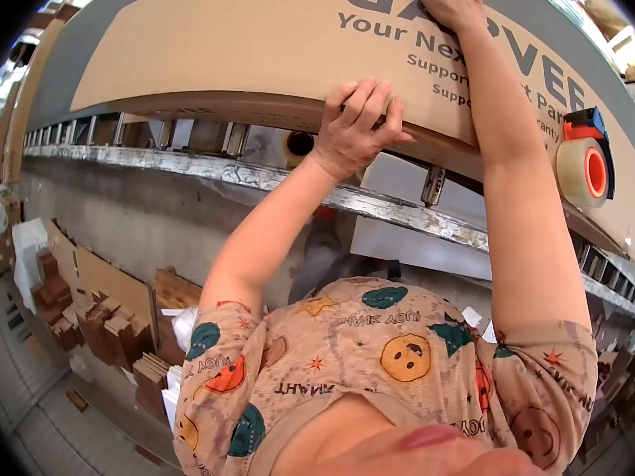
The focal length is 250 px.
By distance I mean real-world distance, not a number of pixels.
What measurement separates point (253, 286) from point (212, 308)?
6.0 cm

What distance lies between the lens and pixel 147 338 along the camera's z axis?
150.5cm

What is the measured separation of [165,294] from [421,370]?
5.534 ft

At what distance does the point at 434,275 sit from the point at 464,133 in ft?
3.91

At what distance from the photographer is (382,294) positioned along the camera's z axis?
0.852ft

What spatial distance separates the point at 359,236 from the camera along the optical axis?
1061 mm

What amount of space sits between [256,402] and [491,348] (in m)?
0.19

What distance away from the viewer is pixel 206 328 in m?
0.23

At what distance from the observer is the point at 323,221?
1230 mm

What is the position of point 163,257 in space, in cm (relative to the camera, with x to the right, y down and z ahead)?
(-109.0, 12.7, 147.4)

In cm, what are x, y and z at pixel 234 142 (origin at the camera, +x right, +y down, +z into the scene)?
(-16.7, -19.2, 44.5)

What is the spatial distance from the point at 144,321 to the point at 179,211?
2.967 feet

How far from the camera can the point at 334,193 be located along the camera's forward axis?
1.475ft

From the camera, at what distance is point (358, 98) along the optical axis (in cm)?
22.4

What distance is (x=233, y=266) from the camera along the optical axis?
0.944 ft

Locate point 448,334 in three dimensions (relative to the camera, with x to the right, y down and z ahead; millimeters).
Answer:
(112, 82, 176)

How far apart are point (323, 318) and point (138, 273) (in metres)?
1.90

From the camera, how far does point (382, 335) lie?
0.20 meters
